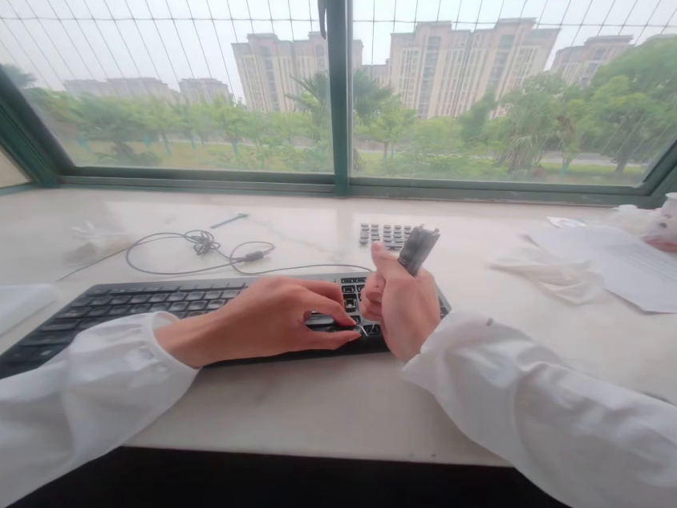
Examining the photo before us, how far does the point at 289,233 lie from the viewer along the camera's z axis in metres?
0.521

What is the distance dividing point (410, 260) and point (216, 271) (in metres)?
0.302

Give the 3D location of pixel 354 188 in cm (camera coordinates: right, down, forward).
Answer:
(5.9, -27.1, 78.4)

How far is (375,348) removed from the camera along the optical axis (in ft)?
0.773

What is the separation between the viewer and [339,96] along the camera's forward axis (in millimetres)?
598

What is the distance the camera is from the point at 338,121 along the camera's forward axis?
62.2 cm

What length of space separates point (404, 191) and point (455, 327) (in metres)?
0.701

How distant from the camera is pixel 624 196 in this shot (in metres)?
0.660

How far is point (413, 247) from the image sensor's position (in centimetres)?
20.1

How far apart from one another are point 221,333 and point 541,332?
1.019 ft

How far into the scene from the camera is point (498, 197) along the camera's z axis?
729mm

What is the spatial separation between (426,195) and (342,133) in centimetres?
32.8

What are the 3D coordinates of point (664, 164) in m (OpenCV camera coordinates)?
(0.910, -0.332, 0.580)

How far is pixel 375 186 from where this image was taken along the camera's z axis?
78.2 cm

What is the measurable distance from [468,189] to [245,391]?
2.716 ft

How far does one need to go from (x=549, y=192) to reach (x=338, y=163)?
0.664m

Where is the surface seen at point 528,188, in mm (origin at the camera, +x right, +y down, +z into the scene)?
(596, -271, 708)

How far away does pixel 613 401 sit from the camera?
0.410ft
